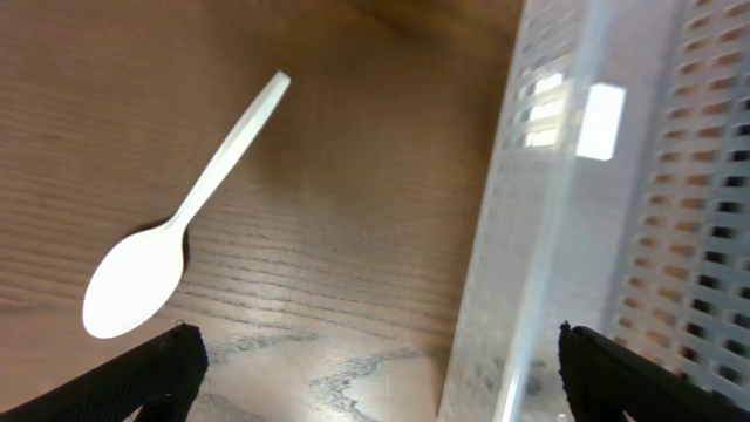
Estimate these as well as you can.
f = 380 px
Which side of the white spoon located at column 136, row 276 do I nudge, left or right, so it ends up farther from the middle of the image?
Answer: right
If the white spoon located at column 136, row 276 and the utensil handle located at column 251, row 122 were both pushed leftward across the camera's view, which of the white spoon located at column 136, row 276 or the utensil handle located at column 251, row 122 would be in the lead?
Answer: the white spoon
